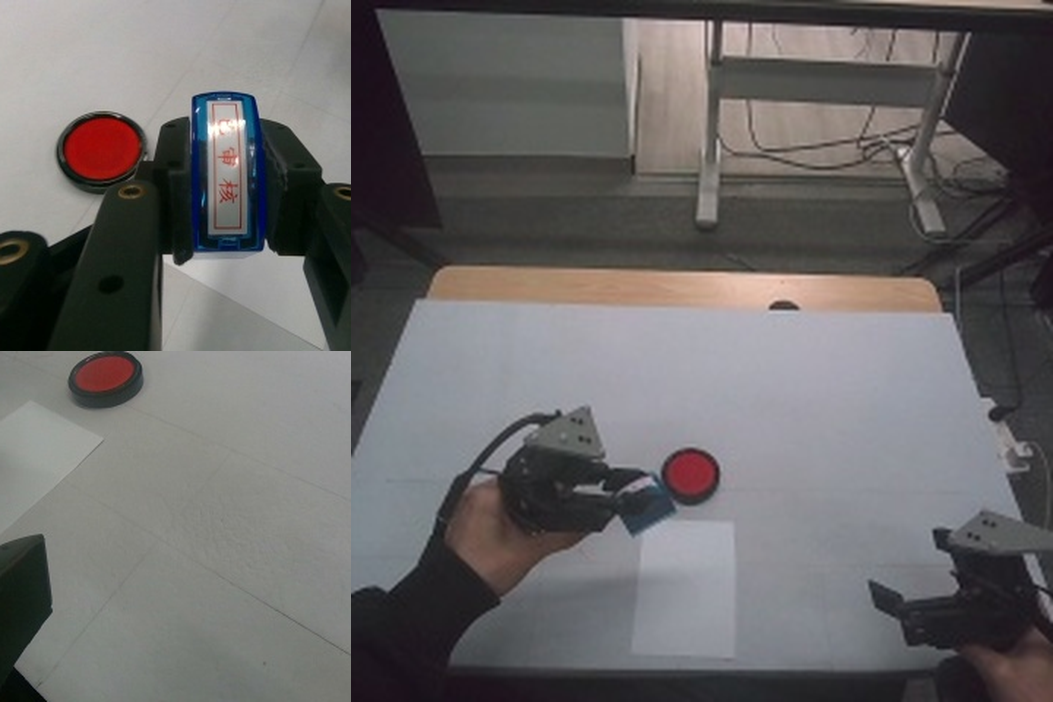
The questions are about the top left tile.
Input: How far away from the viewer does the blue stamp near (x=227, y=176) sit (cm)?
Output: 9.8 centimetres
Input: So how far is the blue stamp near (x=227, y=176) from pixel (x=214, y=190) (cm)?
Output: 0.6 centimetres
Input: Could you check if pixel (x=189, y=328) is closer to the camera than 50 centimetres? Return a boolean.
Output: true
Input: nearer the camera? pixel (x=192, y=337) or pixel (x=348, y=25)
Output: pixel (x=192, y=337)
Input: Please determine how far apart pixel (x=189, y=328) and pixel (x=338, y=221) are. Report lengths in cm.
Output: 16.0 centimetres
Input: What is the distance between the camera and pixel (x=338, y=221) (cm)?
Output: 6.7 centimetres
